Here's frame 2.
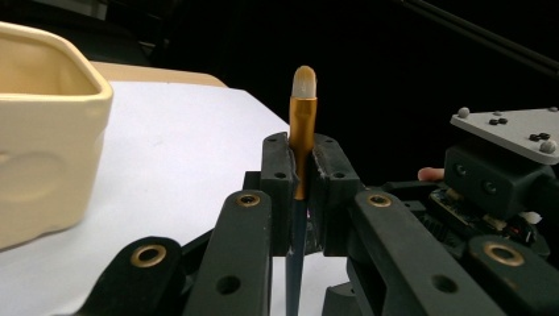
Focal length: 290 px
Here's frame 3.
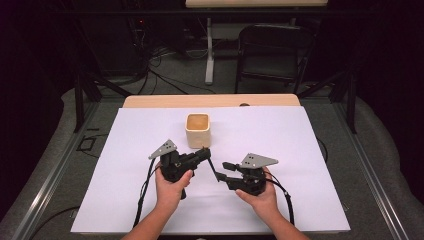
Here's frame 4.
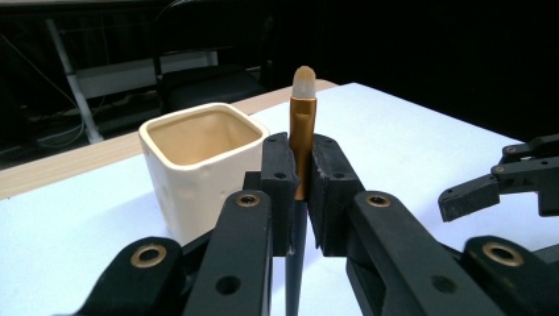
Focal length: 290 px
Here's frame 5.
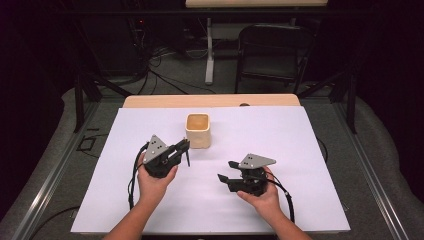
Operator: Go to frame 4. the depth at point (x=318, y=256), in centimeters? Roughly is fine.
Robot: Depth: 26 centimetres.
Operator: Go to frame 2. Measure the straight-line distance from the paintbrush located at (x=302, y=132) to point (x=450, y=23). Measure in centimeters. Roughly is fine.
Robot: Around 98 centimetres, point to point.
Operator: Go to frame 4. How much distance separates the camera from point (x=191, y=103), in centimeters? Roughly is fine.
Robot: Around 104 centimetres.
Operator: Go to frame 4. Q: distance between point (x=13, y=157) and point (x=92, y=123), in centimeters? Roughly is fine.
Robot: I get 42 centimetres.
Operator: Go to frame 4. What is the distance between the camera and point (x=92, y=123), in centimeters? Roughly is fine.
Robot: The depth is 147 centimetres.
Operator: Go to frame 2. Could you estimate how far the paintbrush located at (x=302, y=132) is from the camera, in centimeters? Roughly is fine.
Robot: About 10 centimetres.
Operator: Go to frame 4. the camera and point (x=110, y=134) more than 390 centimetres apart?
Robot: no
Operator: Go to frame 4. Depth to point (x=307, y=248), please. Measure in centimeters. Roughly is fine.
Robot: I'd estimate 26 centimetres.
